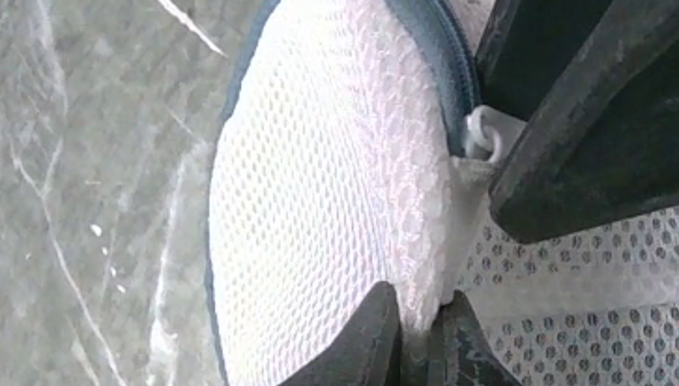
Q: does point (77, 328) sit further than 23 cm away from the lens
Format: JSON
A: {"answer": true}
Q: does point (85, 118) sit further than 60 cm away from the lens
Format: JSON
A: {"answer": false}
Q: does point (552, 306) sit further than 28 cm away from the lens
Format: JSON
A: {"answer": false}
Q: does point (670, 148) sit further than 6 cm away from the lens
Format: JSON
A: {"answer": true}
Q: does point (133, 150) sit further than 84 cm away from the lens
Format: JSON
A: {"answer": false}
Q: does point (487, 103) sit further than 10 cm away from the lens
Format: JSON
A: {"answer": true}
